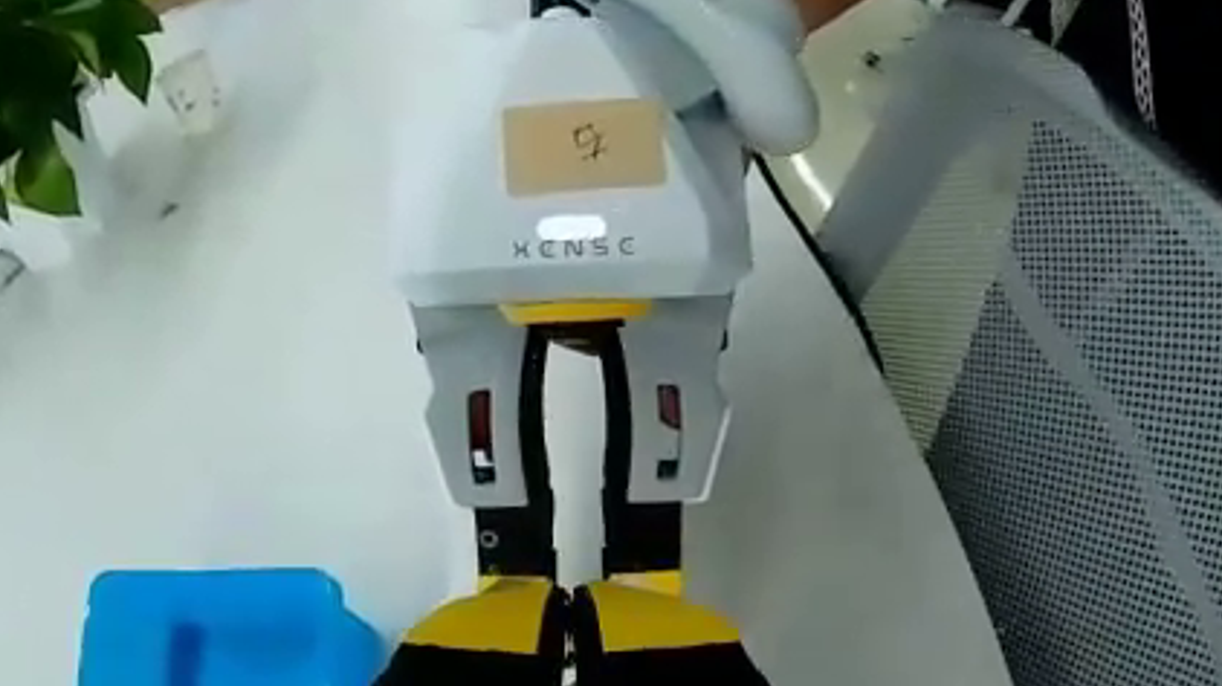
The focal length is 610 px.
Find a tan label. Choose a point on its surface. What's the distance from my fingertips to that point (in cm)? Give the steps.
Where the fingertips would meet: at (584, 594), depth ≈ 11.6 cm
Tan label: at (569, 146), depth ≈ 9.3 cm
Ahead = object depth - fingertip depth = 9.3 - 11.6 = -2.3 cm
Right of the fingertips ≈ -0.3 cm
Down from the fingertips ≈ -8.4 cm
Total distance = √(ahead² + right² + down²) = √((-2.3)² + (-0.3)² + (-8.4)²) = 8.7 cm
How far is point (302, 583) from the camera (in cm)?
17.9
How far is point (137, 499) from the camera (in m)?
0.264
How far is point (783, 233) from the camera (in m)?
0.343
